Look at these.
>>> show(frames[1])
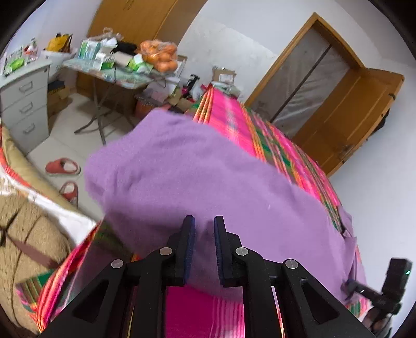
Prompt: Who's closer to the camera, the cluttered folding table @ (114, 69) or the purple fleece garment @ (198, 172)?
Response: purple fleece garment

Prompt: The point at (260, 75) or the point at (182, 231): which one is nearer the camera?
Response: point at (182, 231)

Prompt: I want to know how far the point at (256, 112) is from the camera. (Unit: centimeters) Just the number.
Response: 184.1

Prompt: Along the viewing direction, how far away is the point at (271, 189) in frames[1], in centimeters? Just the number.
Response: 20.3

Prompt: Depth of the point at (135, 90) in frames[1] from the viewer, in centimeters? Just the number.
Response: 115.8

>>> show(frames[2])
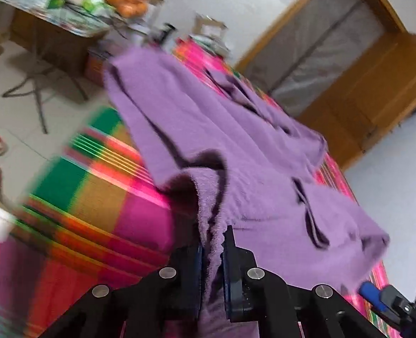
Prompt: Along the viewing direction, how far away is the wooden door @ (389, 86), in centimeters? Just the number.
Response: 104.6

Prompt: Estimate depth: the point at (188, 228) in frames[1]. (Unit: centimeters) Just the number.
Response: 9.3

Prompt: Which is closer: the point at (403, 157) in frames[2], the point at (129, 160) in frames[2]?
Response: point at (129, 160) in frames[2]

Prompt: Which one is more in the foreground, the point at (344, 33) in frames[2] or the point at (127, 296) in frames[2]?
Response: point at (127, 296) in frames[2]

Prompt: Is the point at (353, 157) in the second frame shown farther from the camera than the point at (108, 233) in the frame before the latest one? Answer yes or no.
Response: Yes.

